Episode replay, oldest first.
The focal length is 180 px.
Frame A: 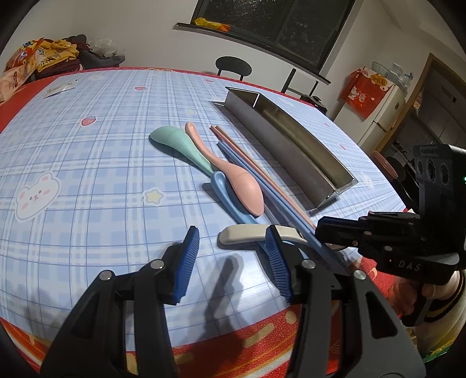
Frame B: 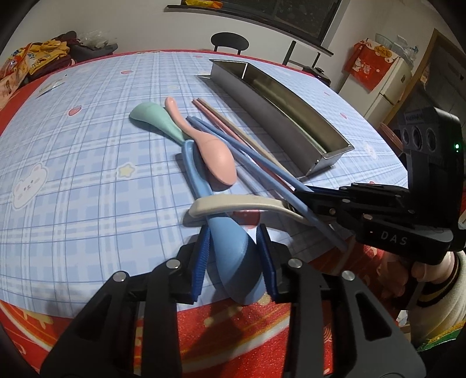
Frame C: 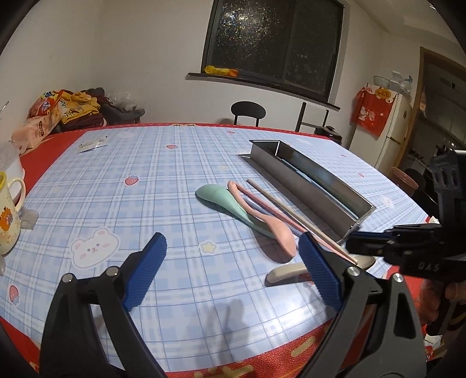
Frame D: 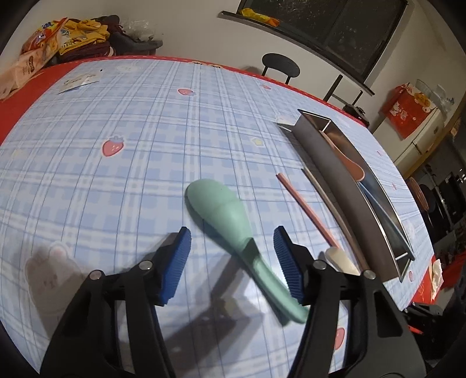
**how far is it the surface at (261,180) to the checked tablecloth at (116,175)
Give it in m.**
Approximately 0.144 m

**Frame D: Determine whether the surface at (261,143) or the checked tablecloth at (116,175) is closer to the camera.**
The checked tablecloth at (116,175)

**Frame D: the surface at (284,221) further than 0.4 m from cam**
No

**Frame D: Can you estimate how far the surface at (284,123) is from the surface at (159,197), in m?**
Approximately 0.245 m

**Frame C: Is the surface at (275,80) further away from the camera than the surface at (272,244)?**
Yes

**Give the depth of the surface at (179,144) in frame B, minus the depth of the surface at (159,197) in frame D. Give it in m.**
0.042 m

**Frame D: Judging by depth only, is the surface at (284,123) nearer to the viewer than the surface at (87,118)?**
No

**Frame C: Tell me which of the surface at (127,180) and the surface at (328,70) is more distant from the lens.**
The surface at (328,70)

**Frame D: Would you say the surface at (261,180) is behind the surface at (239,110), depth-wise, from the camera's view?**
No

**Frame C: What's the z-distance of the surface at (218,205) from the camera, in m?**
Approximately 0.254 m

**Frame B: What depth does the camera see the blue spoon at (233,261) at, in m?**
Approximately 0.104 m

